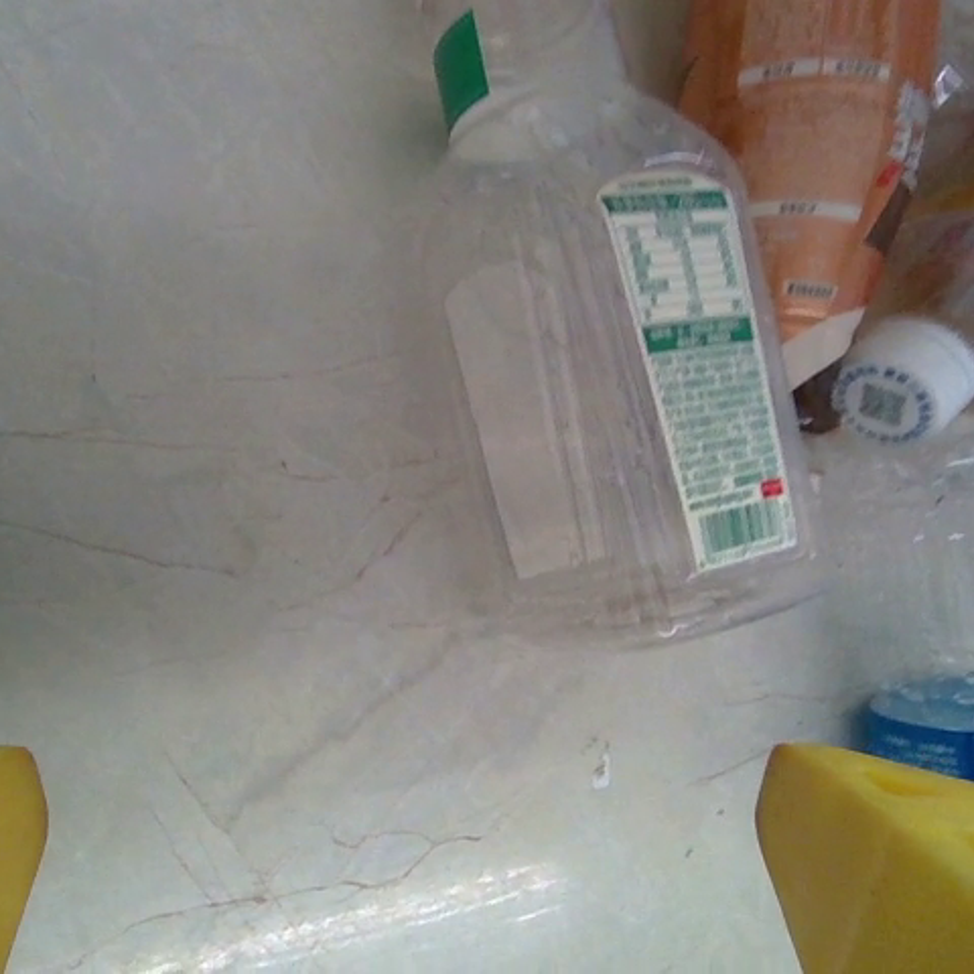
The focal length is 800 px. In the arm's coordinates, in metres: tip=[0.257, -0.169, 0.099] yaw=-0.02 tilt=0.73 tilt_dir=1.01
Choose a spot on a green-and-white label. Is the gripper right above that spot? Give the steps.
Green-and-white label: pixel (674, 222)
Going straight down, the gripper lands at: (236, 714)
Error right in the picture ≈ 0.064 m
Error up in the picture ≈ 0.091 m
Picture right, in the arm's axes = (cos(yaw), sin(yaw)) = (cos(-0.02), sin(-0.02)) = (1.000, -0.020)
Picture up, in the arm's axes = (-sin(yaw), cos(yaw)) = (0.020, 1.000)
Move = error right × picture right + error up × picture up = 0.064 × (1.000, -0.020) + 0.091 × (0.020, 1.000) = (0.066, 0.090) m
New position = tip + move = (0.257, -0.169) + (0.066, 0.090) = (0.323, -0.079) m
Length of the move = √(0.066² + 0.090²) = 0.112 m
Lined up (within 0.02 m)? 0.112 ≥ 0.02, so no
